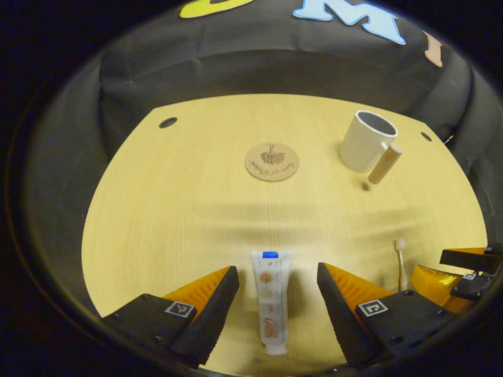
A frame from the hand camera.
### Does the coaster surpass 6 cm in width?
yes

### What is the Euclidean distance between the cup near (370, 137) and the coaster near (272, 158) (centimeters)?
Around 16.5 cm.

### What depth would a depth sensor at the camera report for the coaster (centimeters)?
I'd say 27.5 cm.

